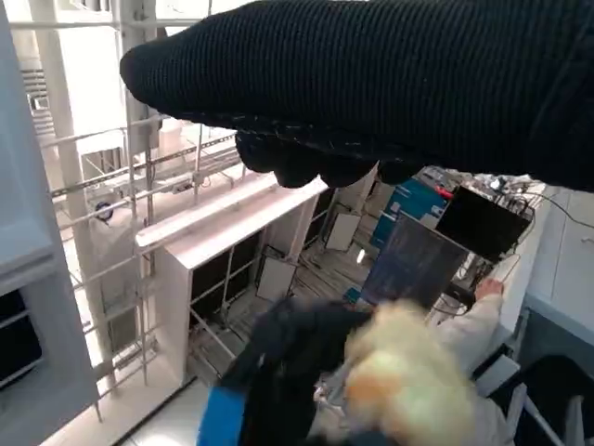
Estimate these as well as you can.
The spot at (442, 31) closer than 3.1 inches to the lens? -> Yes.
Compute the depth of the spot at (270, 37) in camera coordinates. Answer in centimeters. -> 6 centimeters.
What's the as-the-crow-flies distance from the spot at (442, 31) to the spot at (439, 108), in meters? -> 0.01 meters.
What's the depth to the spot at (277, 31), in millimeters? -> 63 millimeters.
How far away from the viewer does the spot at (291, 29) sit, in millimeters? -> 62 millimeters.
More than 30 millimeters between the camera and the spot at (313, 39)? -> Yes.
